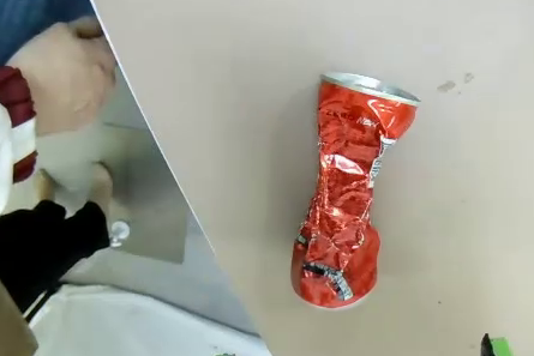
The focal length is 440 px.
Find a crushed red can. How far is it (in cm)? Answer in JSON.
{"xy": [364, 115], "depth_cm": 18.9}
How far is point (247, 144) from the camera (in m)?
0.251
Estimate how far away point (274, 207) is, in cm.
26.8
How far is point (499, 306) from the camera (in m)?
0.286
